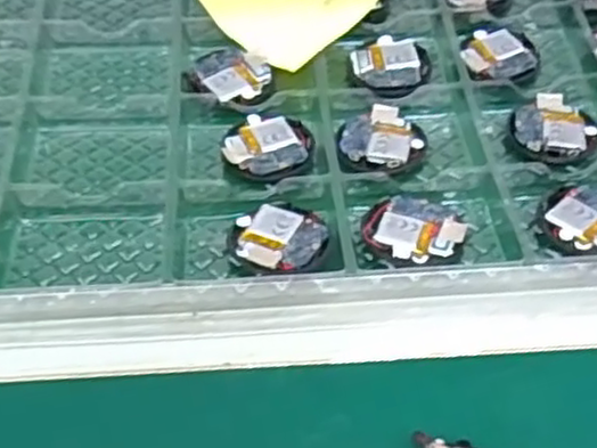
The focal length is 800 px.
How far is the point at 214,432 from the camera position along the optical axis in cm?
28.4

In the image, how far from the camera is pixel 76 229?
0.344 meters

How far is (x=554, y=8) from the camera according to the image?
1.490 ft

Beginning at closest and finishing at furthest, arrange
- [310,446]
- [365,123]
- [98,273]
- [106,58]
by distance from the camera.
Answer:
[310,446] → [98,273] → [365,123] → [106,58]

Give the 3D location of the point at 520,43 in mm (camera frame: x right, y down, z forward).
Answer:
(118, -95, 424)

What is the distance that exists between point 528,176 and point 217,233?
0.474ft

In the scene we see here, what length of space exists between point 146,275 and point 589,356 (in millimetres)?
178

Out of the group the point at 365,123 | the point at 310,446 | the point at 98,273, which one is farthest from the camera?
the point at 365,123

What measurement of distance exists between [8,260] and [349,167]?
0.499 ft

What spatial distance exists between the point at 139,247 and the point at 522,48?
228 millimetres

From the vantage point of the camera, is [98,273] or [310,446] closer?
[310,446]

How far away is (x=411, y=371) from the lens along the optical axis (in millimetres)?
295

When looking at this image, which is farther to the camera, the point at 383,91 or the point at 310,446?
the point at 383,91

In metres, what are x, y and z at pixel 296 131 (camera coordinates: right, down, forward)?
(0.000, -0.043, 0.380)

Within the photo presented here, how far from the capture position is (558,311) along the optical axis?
12.31 inches

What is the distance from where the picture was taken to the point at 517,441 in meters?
0.280

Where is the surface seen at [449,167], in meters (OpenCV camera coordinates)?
(0.071, -0.026, 0.375)

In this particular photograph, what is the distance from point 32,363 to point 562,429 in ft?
0.650

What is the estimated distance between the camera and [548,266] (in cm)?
32.7

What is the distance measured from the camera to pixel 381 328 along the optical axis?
0.305 m

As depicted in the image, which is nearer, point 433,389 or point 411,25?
point 433,389

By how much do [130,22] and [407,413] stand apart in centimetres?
27.4

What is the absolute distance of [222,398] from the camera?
0.959ft
